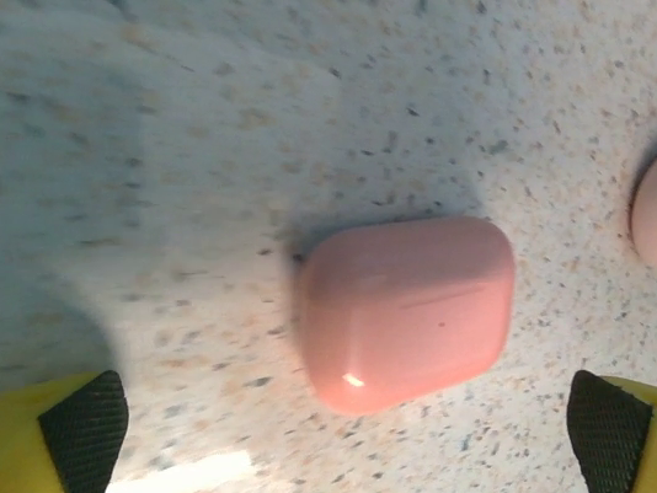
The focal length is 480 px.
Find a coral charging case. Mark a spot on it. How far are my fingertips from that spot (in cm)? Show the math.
Where the fingertips would meet: at (346, 398), depth ≈ 9.3 cm
Coral charging case: at (404, 312), depth ≈ 10.6 cm
Forward = object depth - fingertip depth = 10.6 - 9.3 = 1.3 cm
Right of the fingertips ≈ 1.3 cm
Down from the fingertips ≈ -1.4 cm
Straight-line distance = √(forward² + right² + down²) = √(1.3² + 1.3² + (-1.4)²) = 2.3 cm
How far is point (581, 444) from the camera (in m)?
0.09
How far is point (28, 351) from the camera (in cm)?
9.0
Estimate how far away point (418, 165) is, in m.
0.13
